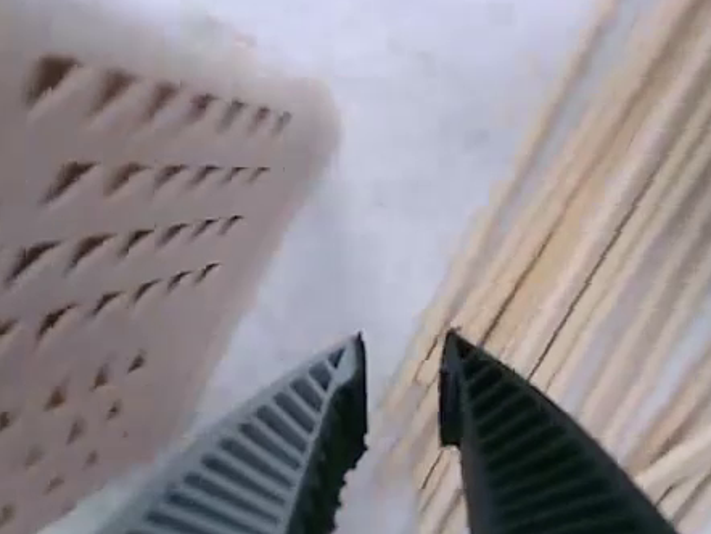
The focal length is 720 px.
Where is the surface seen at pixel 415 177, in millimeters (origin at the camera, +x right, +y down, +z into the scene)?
(20, -29, 236)

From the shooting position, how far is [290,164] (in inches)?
8.99

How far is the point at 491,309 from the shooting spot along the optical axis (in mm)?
231

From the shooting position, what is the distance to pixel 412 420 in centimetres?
24.2

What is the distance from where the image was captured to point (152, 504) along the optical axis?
0.305ft

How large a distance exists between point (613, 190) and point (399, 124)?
0.07 meters

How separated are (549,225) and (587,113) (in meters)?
0.04

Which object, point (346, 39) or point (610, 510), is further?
point (346, 39)

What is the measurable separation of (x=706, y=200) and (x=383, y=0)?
4.75 inches

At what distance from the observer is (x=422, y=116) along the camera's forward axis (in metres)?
0.23

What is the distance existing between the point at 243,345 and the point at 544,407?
16.5 centimetres

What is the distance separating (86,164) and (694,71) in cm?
17.0

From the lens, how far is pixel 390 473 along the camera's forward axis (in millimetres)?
246

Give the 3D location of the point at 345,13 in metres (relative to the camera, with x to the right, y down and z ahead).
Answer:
(-0.004, -0.085, 0.241)

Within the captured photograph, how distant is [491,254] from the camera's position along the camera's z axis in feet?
0.75

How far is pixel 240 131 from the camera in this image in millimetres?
188

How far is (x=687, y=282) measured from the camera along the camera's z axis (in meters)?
0.21

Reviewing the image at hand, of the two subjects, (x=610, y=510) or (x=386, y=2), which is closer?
(x=610, y=510)

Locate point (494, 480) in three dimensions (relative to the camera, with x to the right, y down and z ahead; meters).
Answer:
(0.018, 0.028, 0.097)

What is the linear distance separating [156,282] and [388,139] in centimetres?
9.0
